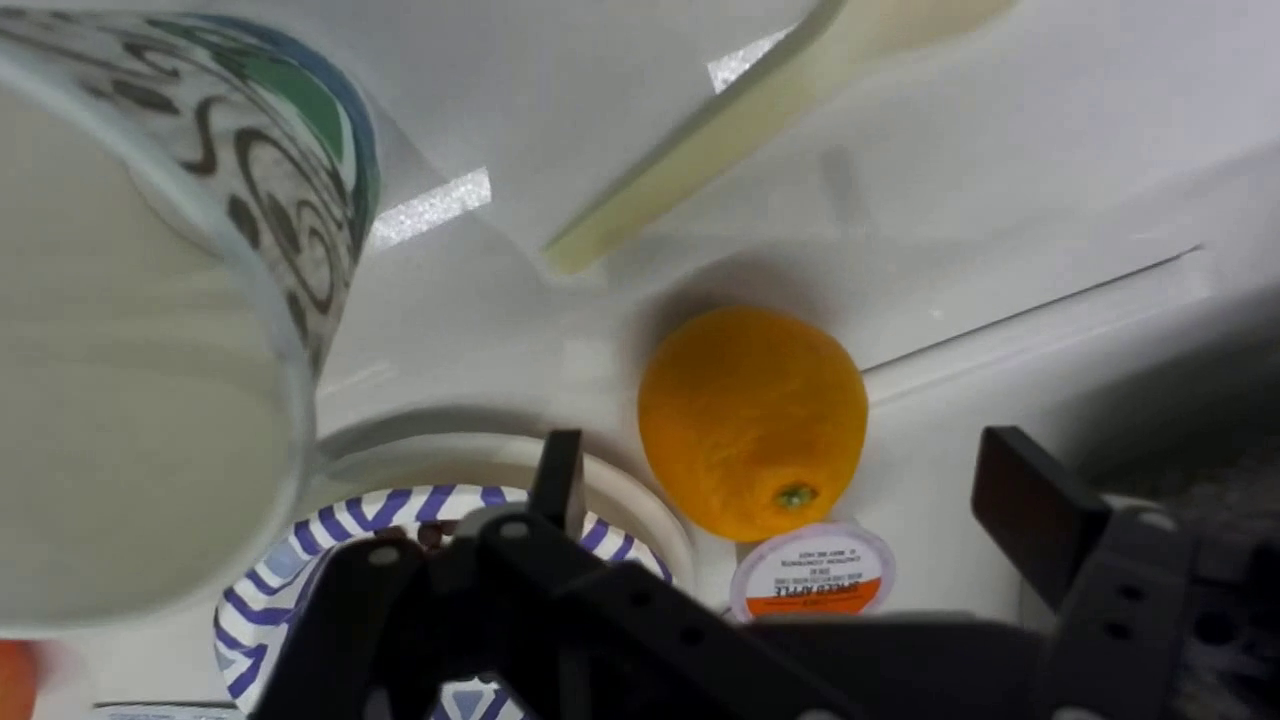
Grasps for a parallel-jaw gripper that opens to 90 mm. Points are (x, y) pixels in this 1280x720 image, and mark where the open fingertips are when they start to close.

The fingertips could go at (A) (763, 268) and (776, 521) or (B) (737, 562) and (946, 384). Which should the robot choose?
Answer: A

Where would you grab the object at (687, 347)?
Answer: [[628, 489], [886, 335]]

